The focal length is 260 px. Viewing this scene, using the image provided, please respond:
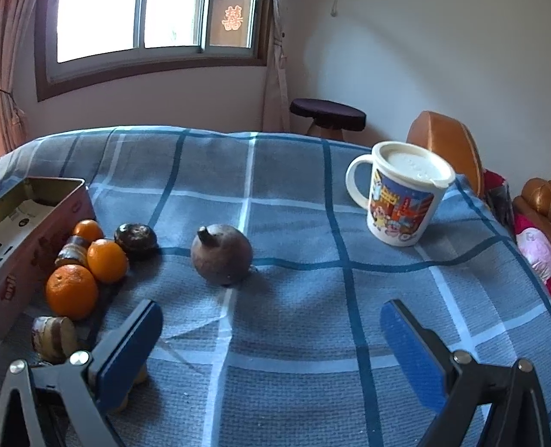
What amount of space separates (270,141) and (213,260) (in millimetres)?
217

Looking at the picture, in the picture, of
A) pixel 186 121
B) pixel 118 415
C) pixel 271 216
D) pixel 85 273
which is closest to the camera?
pixel 118 415

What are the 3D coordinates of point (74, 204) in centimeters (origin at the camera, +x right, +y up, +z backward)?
(-21.8, 2.2, -22.3)

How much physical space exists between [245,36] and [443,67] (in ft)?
5.647

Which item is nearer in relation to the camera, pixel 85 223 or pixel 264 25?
pixel 85 223

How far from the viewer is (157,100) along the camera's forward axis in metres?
1.302

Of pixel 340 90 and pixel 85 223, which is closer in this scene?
pixel 85 223

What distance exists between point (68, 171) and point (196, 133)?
0.222 meters

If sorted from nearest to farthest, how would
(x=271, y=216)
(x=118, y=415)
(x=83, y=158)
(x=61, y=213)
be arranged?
(x=118, y=415) < (x=61, y=213) < (x=271, y=216) < (x=83, y=158)

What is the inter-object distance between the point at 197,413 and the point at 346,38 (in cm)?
258.1

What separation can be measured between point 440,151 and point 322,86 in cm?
163.5

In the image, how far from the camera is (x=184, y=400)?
12.9cm

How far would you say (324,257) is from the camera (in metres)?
0.253

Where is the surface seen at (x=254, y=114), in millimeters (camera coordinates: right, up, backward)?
(-184, 988, -2237)

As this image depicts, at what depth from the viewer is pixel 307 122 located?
237.5 cm

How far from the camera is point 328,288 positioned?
220mm

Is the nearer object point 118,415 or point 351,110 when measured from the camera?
point 118,415

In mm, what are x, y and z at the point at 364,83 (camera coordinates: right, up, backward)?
(802, 1258, -2021)

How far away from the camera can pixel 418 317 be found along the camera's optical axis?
20.0 centimetres

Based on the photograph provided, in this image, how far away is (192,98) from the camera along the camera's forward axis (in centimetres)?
154.0

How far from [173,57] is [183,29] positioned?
9.65 inches

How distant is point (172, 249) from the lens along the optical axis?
0.773ft

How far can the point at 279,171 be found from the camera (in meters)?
0.339
